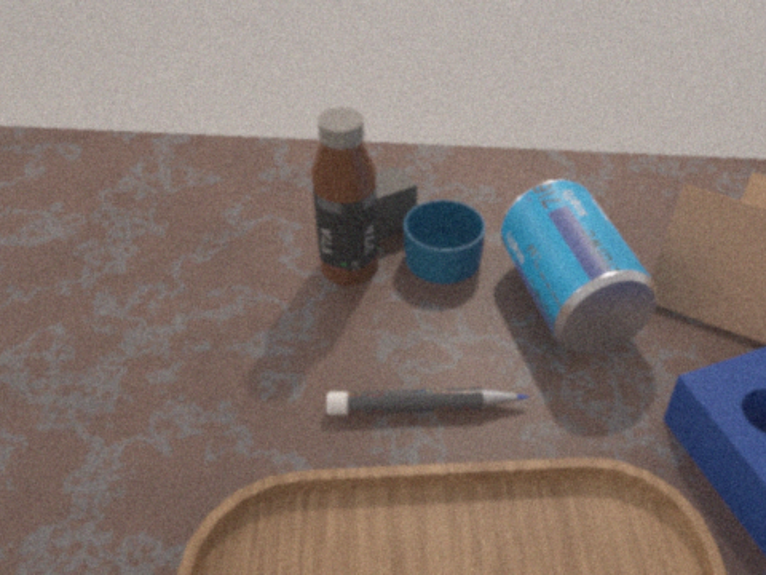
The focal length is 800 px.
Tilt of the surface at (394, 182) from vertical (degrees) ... 88
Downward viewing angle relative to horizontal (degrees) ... 43
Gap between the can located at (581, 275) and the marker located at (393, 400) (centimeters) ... 4
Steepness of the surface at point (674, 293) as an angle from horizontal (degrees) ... 54
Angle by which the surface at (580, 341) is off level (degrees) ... 90
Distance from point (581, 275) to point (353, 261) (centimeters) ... 17
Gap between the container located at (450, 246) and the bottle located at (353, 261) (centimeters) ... 2
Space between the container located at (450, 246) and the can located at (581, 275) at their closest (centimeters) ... 1
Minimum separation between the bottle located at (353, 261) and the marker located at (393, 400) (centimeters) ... 11
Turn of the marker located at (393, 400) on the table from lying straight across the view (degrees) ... 1
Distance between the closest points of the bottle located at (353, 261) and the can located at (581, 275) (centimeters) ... 9
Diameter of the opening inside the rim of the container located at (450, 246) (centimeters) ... 6
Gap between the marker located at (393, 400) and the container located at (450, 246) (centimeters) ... 11
